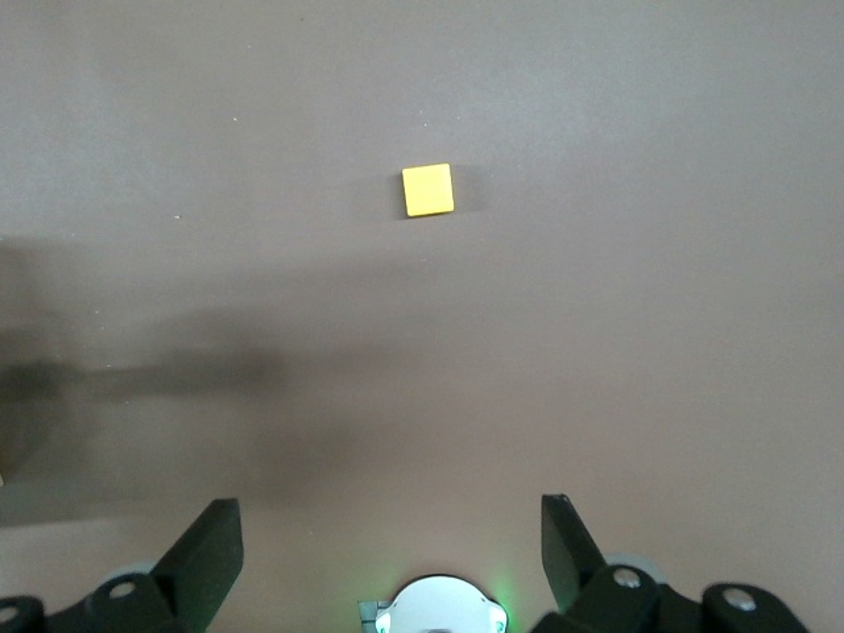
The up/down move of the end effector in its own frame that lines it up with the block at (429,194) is 14.9cm up.
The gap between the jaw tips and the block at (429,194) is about 44.2cm.
